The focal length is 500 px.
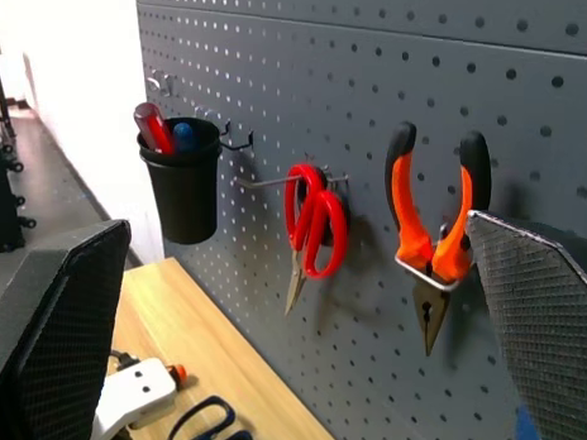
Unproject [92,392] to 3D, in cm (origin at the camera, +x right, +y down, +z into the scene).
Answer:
(-3.3, 2.8, 8.0)

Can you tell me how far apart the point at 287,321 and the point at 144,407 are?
7.19 inches

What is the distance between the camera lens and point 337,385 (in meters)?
0.470

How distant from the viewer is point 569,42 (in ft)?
0.715

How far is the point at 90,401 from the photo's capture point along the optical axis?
0.079m

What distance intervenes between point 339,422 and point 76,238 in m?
0.456

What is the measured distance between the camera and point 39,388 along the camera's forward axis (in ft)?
0.207

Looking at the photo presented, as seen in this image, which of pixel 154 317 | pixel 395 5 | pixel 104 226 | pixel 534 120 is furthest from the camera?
pixel 154 317

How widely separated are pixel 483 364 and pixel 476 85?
6.52 inches

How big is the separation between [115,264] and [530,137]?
0.217 m

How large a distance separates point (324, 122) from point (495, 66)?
147mm

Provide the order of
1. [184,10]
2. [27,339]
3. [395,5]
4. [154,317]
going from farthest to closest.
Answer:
[154,317] > [184,10] > [395,5] > [27,339]

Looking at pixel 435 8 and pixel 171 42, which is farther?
pixel 171 42

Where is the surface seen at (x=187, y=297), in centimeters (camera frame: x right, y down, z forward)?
(-15.5, 11.3, 71.8)

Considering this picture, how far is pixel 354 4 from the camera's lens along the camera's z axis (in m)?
0.314

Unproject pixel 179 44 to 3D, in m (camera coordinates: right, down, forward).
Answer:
(-0.134, -0.206, 0.566)

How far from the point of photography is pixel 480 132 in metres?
0.266

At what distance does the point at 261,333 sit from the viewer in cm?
59.0

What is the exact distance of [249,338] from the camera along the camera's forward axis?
0.630 m

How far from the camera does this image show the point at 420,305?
0.310 metres

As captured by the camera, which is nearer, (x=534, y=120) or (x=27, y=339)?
(x=27, y=339)

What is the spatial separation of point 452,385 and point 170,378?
214 mm

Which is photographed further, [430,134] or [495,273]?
[430,134]
